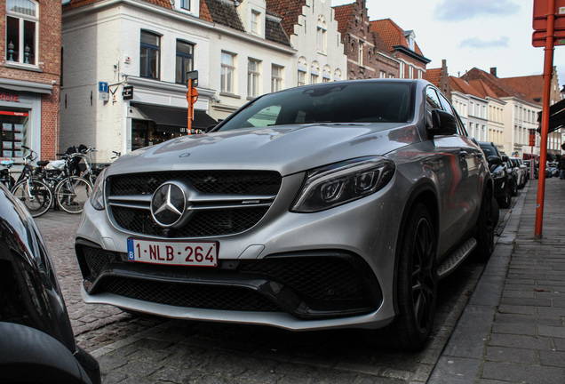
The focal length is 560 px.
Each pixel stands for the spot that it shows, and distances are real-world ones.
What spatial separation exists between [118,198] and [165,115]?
1971cm

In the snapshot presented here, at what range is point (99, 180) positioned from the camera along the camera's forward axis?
10.6 ft

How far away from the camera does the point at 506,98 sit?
77.8m

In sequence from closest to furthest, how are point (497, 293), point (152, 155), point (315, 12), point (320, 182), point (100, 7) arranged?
point (320, 182) < point (152, 155) < point (497, 293) < point (100, 7) < point (315, 12)

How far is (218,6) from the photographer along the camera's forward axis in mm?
25438

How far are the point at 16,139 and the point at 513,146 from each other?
73394mm

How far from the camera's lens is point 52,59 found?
61.7 ft

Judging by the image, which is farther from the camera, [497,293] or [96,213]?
[497,293]

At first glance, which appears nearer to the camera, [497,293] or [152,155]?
[152,155]

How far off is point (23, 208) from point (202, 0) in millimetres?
24322

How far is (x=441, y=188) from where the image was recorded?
11.6ft

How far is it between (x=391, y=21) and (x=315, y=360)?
5130 cm

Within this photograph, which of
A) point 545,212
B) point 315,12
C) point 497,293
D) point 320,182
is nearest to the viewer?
point 320,182

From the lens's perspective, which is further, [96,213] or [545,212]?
[545,212]

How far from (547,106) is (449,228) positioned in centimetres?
432

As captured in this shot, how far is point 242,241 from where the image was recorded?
2523 mm

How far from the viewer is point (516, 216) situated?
414 inches

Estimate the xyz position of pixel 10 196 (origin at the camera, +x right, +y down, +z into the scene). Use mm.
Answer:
(-695, 12, 1434)

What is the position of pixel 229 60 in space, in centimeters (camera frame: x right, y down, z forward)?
(-247, -612, 2623)

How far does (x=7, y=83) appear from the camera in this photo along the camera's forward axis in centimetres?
1753

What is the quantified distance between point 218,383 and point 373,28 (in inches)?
2063

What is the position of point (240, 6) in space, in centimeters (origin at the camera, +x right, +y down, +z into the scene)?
(-202, -885, 2684)

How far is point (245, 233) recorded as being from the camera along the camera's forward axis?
8.33ft
